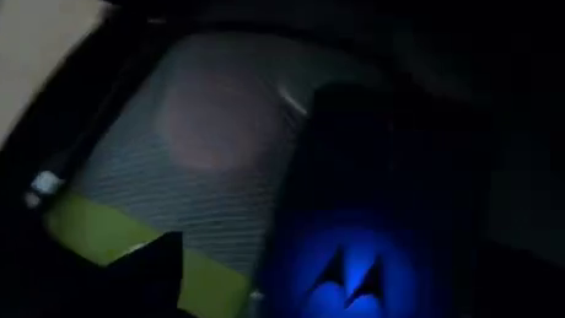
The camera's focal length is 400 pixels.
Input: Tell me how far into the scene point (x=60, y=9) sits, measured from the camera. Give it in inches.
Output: 12.1 inches
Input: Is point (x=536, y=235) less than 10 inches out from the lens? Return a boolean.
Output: true
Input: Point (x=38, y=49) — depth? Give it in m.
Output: 0.296 meters
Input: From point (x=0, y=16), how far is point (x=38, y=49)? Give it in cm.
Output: 5.4 centimeters
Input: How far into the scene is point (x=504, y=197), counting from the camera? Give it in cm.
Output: 21.1 centimeters
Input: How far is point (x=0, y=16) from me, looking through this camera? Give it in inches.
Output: 12.3 inches
